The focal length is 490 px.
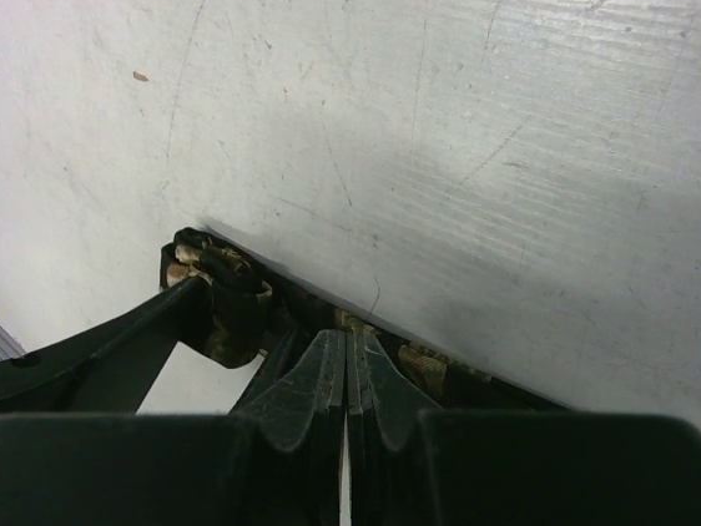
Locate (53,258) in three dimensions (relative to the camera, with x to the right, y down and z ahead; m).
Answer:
(-0.237, -0.004, 0.387)

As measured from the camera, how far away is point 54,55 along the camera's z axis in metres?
0.276

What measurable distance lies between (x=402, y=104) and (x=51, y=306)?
15.86 inches

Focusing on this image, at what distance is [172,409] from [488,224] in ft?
0.932

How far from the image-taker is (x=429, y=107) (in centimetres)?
14.8

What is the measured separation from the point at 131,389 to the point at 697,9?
20.9 cm

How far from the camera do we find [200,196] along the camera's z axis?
0.237 meters

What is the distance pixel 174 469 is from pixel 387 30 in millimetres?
146

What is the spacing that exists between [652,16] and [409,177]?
0.077 metres

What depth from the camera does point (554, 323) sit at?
0.148 m

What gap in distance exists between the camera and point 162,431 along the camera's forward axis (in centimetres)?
3.1

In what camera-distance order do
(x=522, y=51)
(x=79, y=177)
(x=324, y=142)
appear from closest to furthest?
1. (x=522, y=51)
2. (x=324, y=142)
3. (x=79, y=177)

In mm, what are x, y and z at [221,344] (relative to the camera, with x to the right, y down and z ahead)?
(-56, 36, 214)

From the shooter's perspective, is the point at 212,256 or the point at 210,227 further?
the point at 210,227

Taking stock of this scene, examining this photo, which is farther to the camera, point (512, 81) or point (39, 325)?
point (39, 325)

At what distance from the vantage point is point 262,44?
180 millimetres

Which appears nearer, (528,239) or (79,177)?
(528,239)

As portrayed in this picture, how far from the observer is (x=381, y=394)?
89 millimetres

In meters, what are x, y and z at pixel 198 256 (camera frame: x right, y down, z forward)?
(-0.068, -0.003, 0.221)

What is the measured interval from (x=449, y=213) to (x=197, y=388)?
0.221 meters

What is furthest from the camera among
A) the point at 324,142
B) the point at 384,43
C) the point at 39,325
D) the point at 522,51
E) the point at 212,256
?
the point at 39,325

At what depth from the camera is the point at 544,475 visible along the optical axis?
0.029 m

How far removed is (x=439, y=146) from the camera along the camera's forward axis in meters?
0.151
